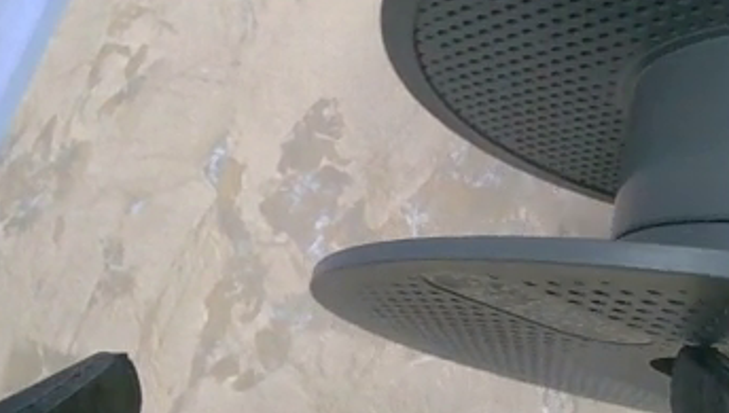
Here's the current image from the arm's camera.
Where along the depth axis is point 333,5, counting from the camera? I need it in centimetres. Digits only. 40.2
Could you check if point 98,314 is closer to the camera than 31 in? yes
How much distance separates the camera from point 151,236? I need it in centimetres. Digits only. 42.5
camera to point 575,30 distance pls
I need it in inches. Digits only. 6.8
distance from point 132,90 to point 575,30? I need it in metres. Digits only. 0.319
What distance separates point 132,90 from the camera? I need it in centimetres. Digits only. 45.3
